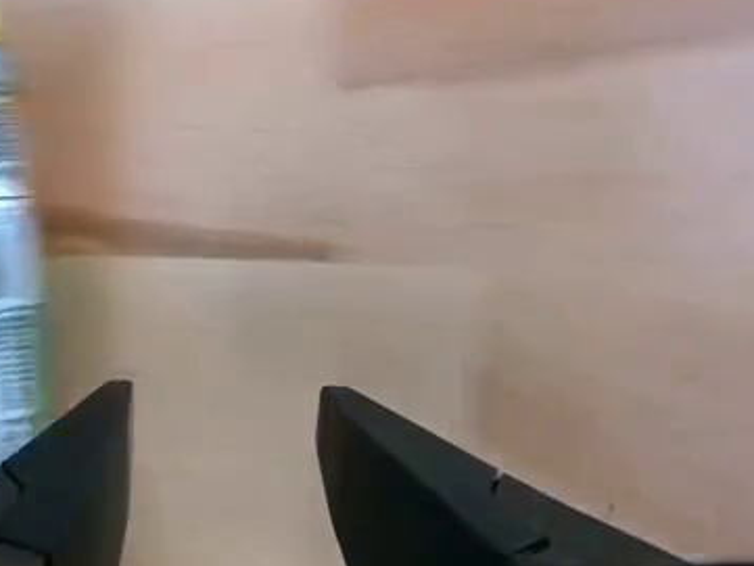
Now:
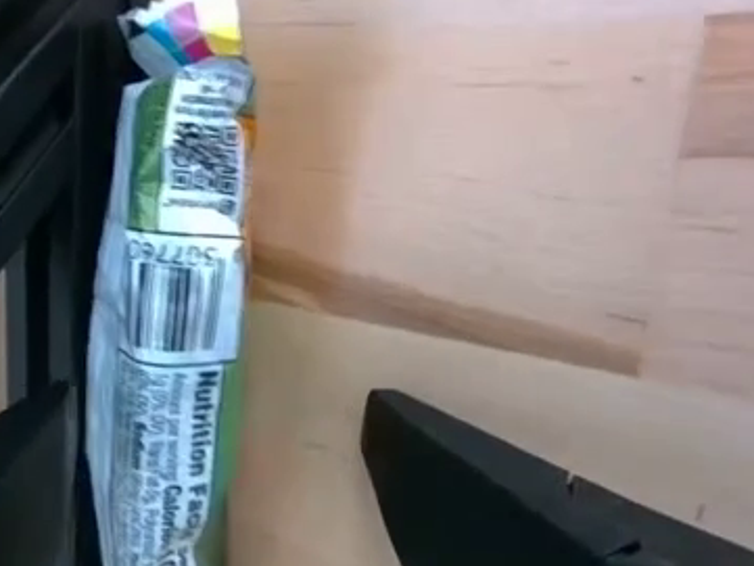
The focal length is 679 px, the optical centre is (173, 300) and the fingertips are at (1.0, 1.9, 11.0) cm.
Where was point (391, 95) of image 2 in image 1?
[129, 63]
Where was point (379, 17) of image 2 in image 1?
[107, 0]
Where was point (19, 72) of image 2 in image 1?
out of view
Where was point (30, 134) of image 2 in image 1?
out of view
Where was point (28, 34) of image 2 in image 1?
out of view
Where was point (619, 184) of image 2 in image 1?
[304, 115]
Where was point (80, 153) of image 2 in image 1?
out of view
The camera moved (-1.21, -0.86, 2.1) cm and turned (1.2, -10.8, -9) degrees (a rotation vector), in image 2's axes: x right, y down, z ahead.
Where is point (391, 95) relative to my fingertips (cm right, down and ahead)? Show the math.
Same point in image 1: (129, 63)
Lens distortion: small
With the camera's turn undone = (129, 63) rotated by (-1.2, 10.8, 9) degrees = (294, 83)
Disparity in x = 294 − 391 = -97 px
Pixels from centre = 294 − 173 = 121 px
Depth = (focal length × move right − pixels from centre × move ahead) ÷ disparity = (679 × (-1.21) − 121 × 2.1) ÷ (-97) = (-821.59 − 254.1) ÷ (-97) = -1075.69 ÷ (-97) = 11.1 cm
Right of the camera = (x − centre x) × depth ÷ focal length = (391 − 173) × 11.1 ÷ 679 = 3.6 cm
Down from the camera = (y − centre y) × depth ÷ focal length = (95 − 300) × 11.1 ÷ 679 = -3.4 cm
Offset = (right, down, depth) − fingertips = (3.6, -3.4, 11.1) − (1.0, 1.9, 11.0) = (2.6, -5.3, 0.1) cm
Between the fingers? no
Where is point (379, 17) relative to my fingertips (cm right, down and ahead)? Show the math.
Same point in image 1: (107, 0)
Lens distortion: small
With the camera's turn undone = (107, 0) rotated by (-1.2, 10.8, 9) degrees = (281, 19)
Disparity in x = 281 − 379 = -98 px
Pixels from centre = 281 − 173 = 108 px
Depth = (focal length × move right − pixels from centre × move ahead) ÷ disparity = (679 × (-1.21) − 108 × 2.1) ÷ (-98) = (-821.59 − 226.8) ÷ (-98) = -1048.39 ÷ (-98) = 10.7 cm
Right of the camera = (x − centre x) × depth ÷ focal length = (379 − 173) × 10.7 ÷ 679 = 3.2 cm
Down from the camera = (y − centre y) × depth ÷ focal length = (17 − 300) × 10.7 ÷ 679 = -4.5 cm
Offset = (right, down, depth) − fingertips = (3.2, -4.5, 10.7) − (1.0, 1.9, 11.0) = (2.2, -6.4, -0.3) cm
Between the fingers? no
